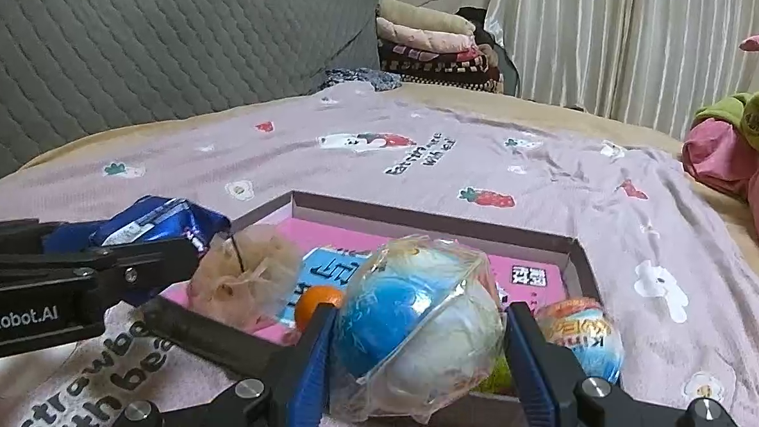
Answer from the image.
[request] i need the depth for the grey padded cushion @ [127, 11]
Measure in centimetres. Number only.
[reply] 58.4
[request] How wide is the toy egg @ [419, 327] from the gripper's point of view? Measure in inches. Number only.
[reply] 1.8
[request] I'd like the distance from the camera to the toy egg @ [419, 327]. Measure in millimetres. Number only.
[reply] 89
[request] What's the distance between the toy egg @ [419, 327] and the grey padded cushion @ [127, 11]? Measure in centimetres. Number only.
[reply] 92.6
